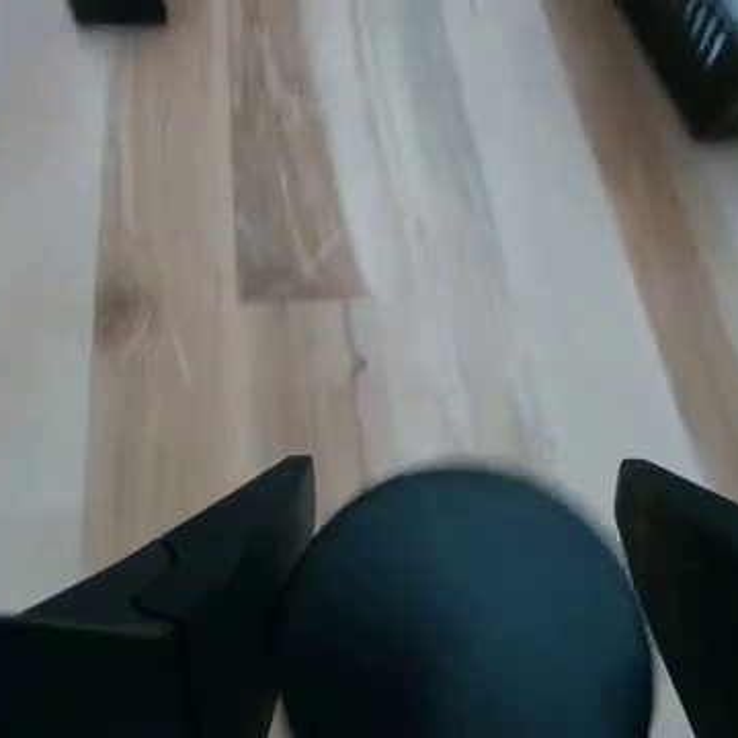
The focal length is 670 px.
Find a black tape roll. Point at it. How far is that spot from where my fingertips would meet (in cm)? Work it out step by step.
Where the fingertips would meet: at (470, 487), depth ≈ 10.9 cm
Black tape roll: at (464, 601), depth ≈ 7.4 cm
Forward = object depth − fingertip depth = 7.4 − 10.9 = -3.5 cm
Right of the fingertips ≈ -0.4 cm
Down from the fingertips ≈ 0.7 cm
Straight-line distance = √(forward² + right² + down²) = √((-3.5)² + (-0.4)² + 0.7²) = 3.6 cm
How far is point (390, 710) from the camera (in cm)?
7.1
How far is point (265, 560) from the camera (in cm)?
8.0
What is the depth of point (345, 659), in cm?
7.5
